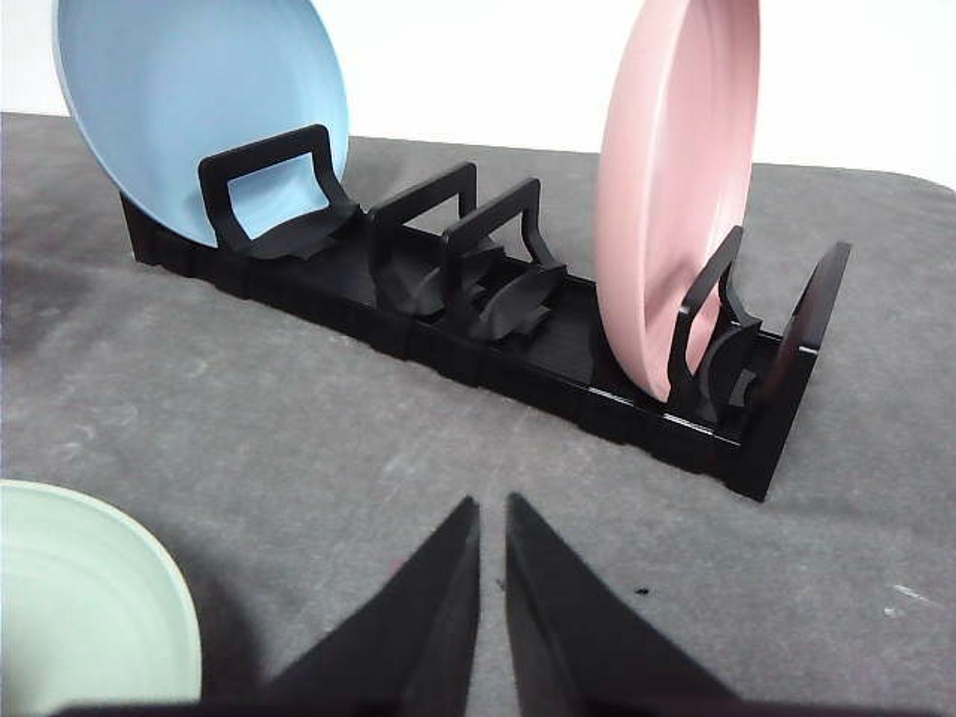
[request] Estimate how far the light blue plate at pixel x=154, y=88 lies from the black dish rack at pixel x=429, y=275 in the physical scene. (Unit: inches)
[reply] Best guess: 7.8 inches.
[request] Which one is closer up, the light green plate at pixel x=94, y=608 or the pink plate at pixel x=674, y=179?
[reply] Should be the light green plate.
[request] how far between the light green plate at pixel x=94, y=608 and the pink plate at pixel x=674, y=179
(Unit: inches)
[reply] Close to 12.0 inches.
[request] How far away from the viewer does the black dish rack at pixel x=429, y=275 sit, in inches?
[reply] Roughly 15.1 inches from the viewpoint.
